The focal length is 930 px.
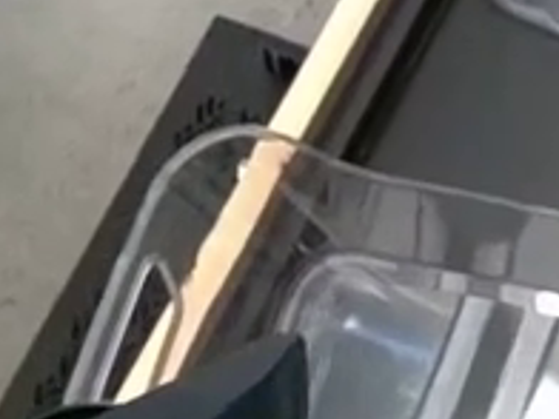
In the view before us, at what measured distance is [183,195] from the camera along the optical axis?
0.33 metres

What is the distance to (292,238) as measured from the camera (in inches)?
15.55

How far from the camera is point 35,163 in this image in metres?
1.52

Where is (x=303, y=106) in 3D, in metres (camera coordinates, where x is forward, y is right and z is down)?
(0.410, 0.012, -0.044)

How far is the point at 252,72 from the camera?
0.77m

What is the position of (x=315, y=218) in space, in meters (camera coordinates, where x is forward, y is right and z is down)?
(0.399, 0.016, 0.004)

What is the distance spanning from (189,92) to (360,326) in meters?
0.44

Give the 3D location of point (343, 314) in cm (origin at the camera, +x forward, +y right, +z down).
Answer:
(39.0, 2.7, 4.4)

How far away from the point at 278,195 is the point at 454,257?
0.254 feet

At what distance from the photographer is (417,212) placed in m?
0.39

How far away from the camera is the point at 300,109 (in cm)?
41.0

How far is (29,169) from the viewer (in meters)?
1.52

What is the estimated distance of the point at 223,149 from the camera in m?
0.32

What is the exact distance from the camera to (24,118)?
61.19 inches

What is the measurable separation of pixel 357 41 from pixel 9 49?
1286 millimetres
